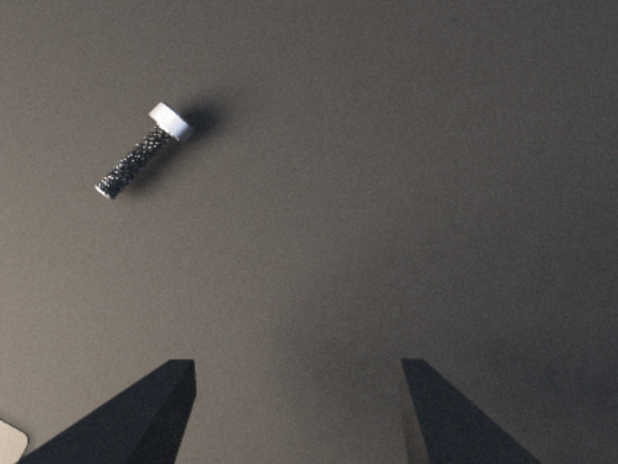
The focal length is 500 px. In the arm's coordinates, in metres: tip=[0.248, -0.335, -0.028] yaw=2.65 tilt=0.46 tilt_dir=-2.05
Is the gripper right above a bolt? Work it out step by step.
Bolt: pixel (138, 159)
Spot straight below the gripper: (305, 360)
Offset right in the picture ≈ -0.056 m
Offset up in the picture ≈ 0.067 m
Picture right, in the arm's axes = (cos(yaw), sin(yaw)) = (cos(2.65), sin(2.65)) = (-0.882, 0.472)
Picture up, in the arm's axes = (-sin(yaw), cos(yaw)) = (-0.472, -0.882)
Move = offset right · picture right + offset up · picture up = -0.056 · (-0.882, 0.472) + 0.067 · (-0.472, -0.882) = (0.018, -0.086) m
Goal = tip + move = (0.248, -0.335) + (0.018, -0.086) = (0.266, -0.421) m
Distance to move = √(0.018² + (-0.086)²) = 0.088 m
Lined up (within 0.02 m)? 0.088 ≥ 0.02, so no
